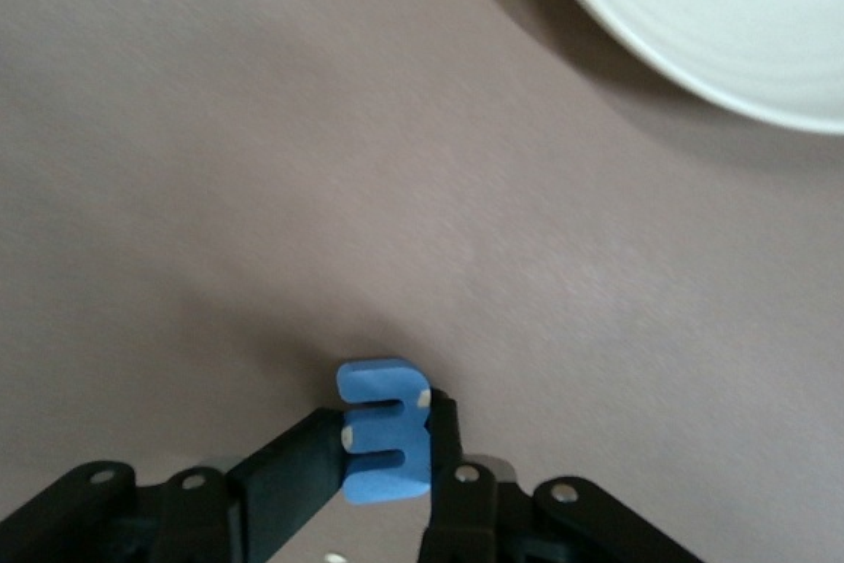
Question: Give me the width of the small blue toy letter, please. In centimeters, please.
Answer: Width-wise, the small blue toy letter comes in at 2.2 centimetres.

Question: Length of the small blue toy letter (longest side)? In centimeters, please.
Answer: A ruler laid along the small blue toy letter would read about 3.7 centimetres.

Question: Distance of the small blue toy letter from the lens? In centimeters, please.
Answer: The depth of the small blue toy letter is 14.6 centimetres.

